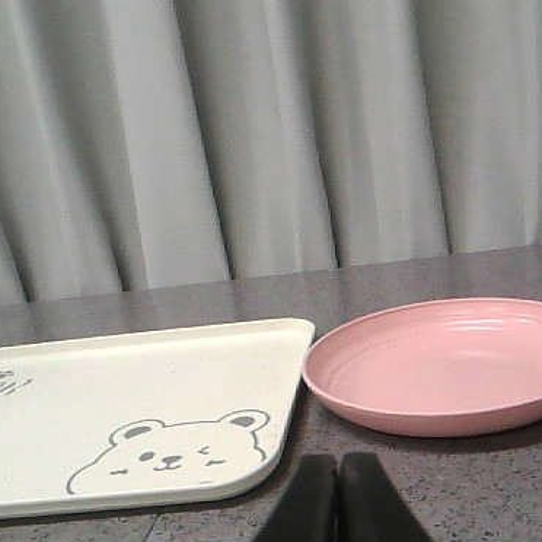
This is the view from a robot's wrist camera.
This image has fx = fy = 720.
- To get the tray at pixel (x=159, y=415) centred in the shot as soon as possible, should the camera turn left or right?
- Left
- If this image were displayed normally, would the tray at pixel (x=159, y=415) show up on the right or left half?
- Left
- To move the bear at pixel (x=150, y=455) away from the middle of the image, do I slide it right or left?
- Left
